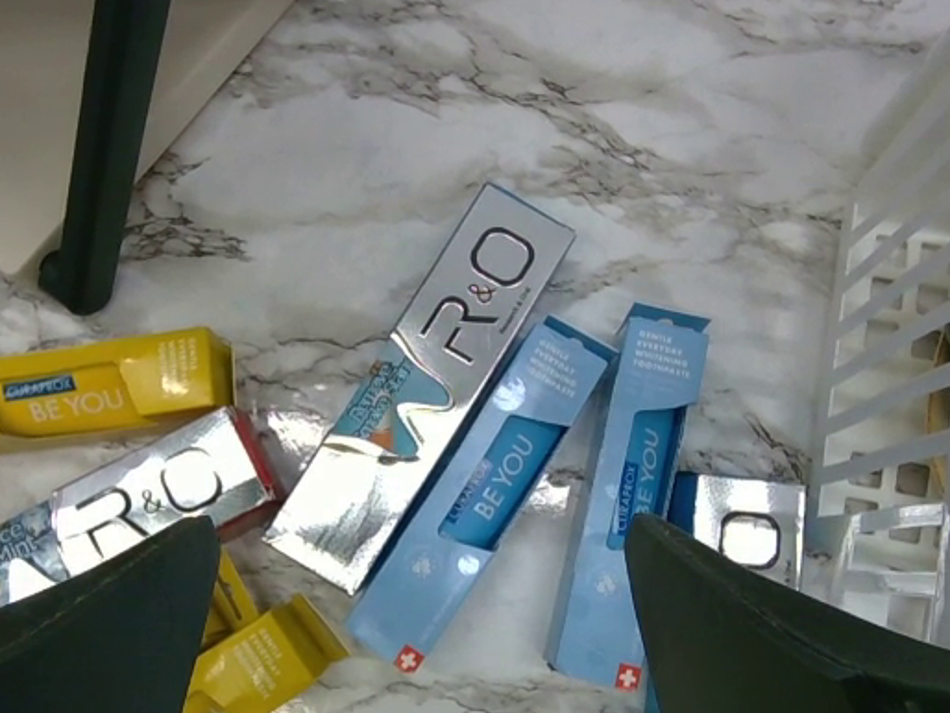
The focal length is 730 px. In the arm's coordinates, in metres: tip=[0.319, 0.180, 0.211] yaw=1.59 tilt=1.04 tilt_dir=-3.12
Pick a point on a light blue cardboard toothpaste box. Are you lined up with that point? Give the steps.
Light blue cardboard toothpaste box: pixel (427, 573)
Going straight down, the gripper lands at: (436, 548)
Offset right in the image ~ -0.003 m
Offset up in the image ~ -0.010 m
Image right, in the arm's axes = (cos(yaw), sin(yaw)) = (cos(1.59), sin(1.59)) = (-0.019, 1.000)
Image up, in the arm's axes = (-sin(yaw), cos(yaw)) = (-1.000, -0.019)
Move = offset right * image right + offset up * image up = -0.003 * (-0.019, 1.000) + (-0.010) * (-1.000, -0.019) = (0.010, -0.003) m
New position = tip + move = (0.319, 0.180) + (0.010, -0.003) = (0.329, 0.177) m
Length of the move = sqrt(0.010**2 + (-0.003)**2) = 0.010 m
Lined up (within 0.02 m)? 0.010 < 0.02, so yes
